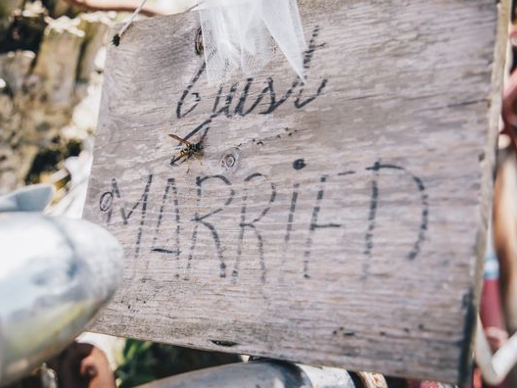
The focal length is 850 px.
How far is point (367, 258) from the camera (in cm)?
46.7
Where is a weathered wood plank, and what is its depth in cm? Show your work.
Pixel: (311, 181)
Opposite edges: (97, 322), (499, 87)
Apparent size = √((499 - 97)² + (322 - 87)²) = 466 px
Physical size ≈ 27.0 cm
Depth = focal length · physical size / apparent size = 850 · 27.0 / 466 = 49.2 cm
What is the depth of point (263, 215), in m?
0.506
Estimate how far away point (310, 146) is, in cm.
49.9
